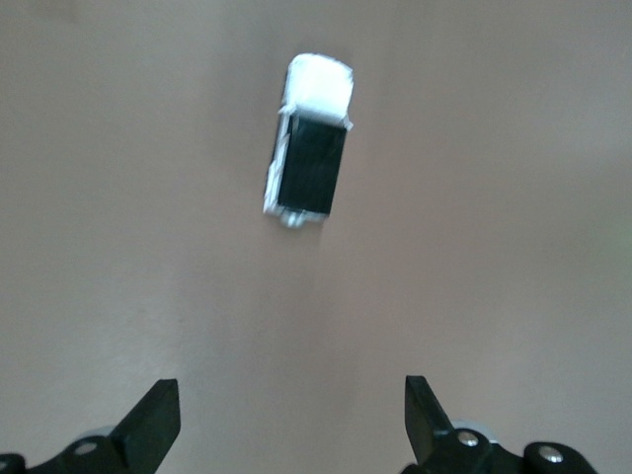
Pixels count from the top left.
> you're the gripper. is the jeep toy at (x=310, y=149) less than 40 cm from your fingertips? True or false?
True
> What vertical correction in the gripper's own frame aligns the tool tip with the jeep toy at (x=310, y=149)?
Up: 12.2 cm
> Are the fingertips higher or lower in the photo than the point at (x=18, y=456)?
Higher
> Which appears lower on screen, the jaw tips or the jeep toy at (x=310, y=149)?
The jaw tips
